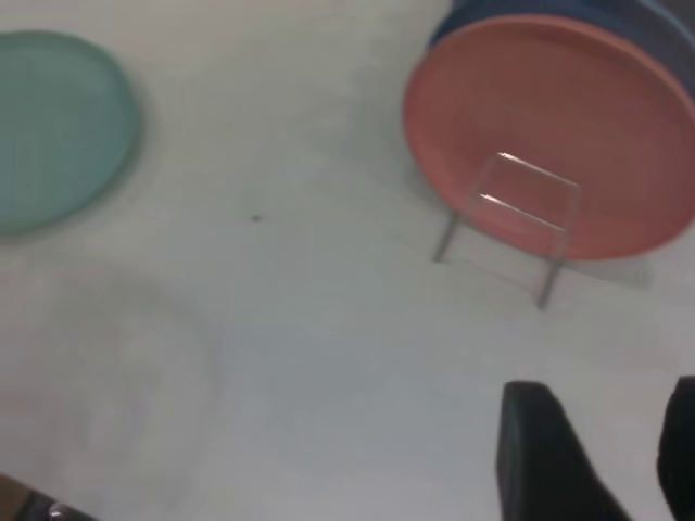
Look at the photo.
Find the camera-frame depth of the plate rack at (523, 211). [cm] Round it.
It's about 50 centimetres away.
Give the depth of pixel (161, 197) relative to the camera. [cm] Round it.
About 54 centimetres from the camera.
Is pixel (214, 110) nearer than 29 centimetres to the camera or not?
no
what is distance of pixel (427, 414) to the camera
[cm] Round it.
It's about 46 centimetres away.
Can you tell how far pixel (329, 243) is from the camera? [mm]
It's roughly 522 millimetres from the lens.
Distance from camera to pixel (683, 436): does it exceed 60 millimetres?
yes
